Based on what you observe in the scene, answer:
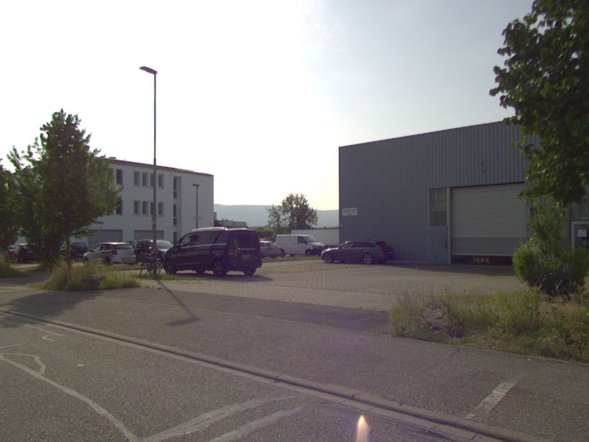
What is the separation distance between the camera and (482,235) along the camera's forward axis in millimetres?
27123

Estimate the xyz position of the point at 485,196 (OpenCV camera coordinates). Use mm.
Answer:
(10826, -1304, 27106)

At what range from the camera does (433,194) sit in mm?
29052

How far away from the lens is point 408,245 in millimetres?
29597

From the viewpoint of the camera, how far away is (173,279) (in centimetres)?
1705

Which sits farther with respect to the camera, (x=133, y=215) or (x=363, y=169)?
(x=133, y=215)

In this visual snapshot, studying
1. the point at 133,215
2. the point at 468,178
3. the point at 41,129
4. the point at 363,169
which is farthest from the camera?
the point at 133,215

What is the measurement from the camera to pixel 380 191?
30.8 meters

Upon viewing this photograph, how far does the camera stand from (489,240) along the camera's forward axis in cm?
2691

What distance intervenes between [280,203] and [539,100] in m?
68.2

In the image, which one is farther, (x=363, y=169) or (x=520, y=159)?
(x=363, y=169)

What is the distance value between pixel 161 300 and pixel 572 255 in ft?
30.5

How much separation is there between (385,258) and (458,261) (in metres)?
6.69

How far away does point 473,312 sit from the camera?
7812 mm

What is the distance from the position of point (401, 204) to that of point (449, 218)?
10.2ft

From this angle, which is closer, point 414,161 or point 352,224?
point 414,161

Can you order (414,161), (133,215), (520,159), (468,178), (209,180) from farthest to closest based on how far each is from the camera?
1. (209,180)
2. (133,215)
3. (414,161)
4. (468,178)
5. (520,159)

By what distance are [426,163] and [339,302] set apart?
2036 centimetres

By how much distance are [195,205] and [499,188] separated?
36593 mm

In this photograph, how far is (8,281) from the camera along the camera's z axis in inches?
734

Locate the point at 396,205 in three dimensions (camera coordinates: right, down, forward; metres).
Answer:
(6.48, -0.93, 30.18)

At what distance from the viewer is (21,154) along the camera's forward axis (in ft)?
79.1

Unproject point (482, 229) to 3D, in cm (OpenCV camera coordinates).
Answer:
(1068, 46, 2715)
